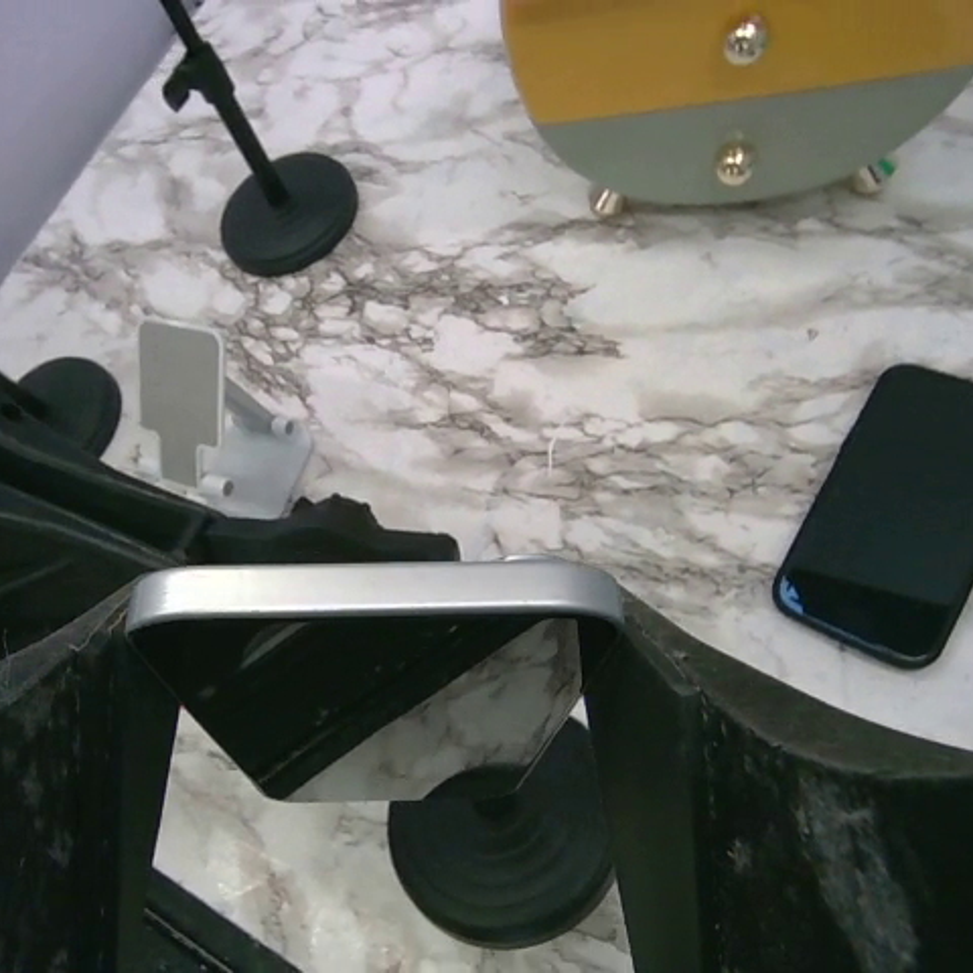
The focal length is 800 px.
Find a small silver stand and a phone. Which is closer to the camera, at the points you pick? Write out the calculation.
Small silver stand: at (258, 477), depth ≈ 51.3 cm
Phone: at (913, 505), depth ≈ 38.0 cm
Comparison: 38.0 < 51.3
Closer: phone
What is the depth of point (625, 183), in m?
0.476
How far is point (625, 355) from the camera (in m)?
0.475
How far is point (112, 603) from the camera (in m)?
0.126
